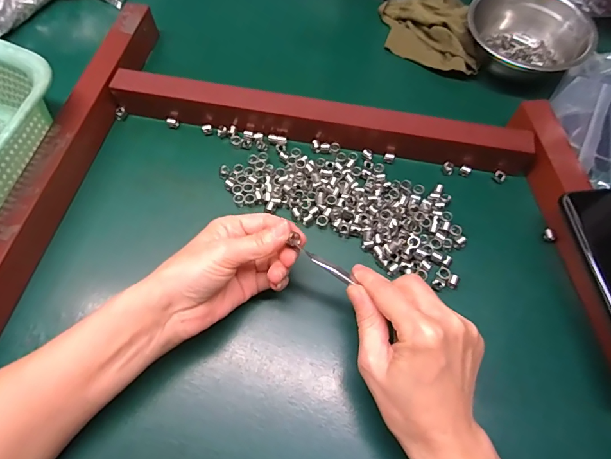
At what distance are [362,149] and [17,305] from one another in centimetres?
33.0

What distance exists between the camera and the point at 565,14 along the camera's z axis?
40.9 cm

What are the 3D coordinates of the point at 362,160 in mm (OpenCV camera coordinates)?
(55, -67, 384)

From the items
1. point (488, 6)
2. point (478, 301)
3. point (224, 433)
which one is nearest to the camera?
point (224, 433)

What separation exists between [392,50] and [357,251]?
25.7 centimetres

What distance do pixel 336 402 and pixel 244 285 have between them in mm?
111

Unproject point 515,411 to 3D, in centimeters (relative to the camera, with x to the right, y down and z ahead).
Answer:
(15.7, 13.6, 29.6)

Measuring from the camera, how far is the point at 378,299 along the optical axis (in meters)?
0.244

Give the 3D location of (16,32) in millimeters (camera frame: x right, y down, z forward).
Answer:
(-344, -234, 470)

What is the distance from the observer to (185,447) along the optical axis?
0.278m

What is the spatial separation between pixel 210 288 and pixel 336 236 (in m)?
0.137

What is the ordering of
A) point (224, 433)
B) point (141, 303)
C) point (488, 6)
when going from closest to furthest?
point (141, 303) < point (224, 433) < point (488, 6)

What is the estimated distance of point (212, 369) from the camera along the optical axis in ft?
0.996

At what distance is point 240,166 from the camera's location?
0.378 meters

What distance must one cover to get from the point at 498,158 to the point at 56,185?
1.334 ft

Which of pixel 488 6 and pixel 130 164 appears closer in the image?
pixel 130 164

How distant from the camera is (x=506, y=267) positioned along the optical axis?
1.148 feet

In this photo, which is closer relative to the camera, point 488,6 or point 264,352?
point 264,352

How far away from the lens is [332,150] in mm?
390

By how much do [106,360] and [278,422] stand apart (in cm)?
12.7

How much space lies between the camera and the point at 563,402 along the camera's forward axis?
0.957 ft

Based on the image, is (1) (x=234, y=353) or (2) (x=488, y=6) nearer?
(1) (x=234, y=353)

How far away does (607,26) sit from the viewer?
512 millimetres
